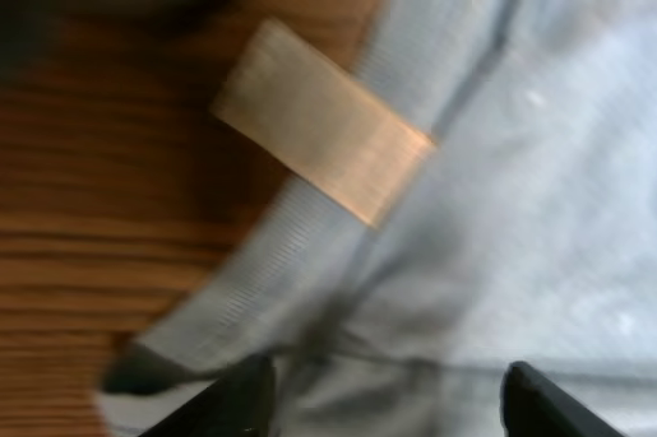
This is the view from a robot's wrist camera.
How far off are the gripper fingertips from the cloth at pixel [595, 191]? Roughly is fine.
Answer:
About 3 inches.
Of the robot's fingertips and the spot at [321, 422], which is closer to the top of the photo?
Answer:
The robot's fingertips.
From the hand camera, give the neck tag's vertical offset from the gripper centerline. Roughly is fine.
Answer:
Up 2 inches.
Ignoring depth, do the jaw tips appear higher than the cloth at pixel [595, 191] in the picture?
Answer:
No.
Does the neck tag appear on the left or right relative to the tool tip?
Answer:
Left.
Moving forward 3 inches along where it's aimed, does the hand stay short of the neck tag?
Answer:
No.
